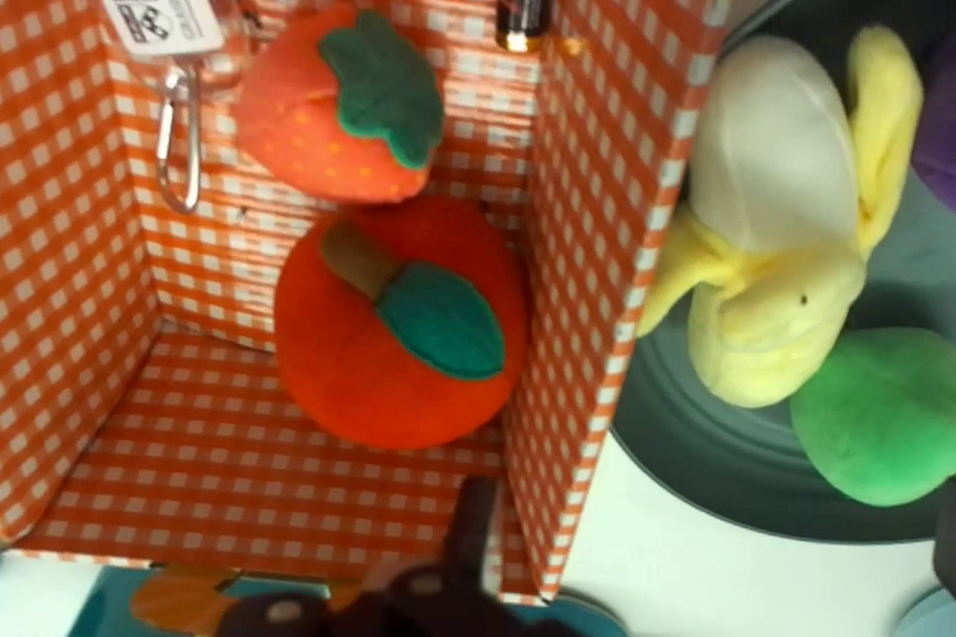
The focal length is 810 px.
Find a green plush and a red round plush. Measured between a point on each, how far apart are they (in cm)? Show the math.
Green plush: at (888, 404), depth ≈ 27.3 cm
Red round plush: at (382, 401), depth ≈ 22.9 cm
Gap in the image plane ≈ 16.1 cm
Depth gap = 27.3 - 22.9 = 4.4 cm
Distance = sqrt(gap in the image plane^2 + depth gap^2) = sqrt(16.1^2 + 4.4^2) = 16.7 cm
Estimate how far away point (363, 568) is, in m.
0.27
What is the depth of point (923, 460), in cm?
27.2
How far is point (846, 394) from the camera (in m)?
0.28
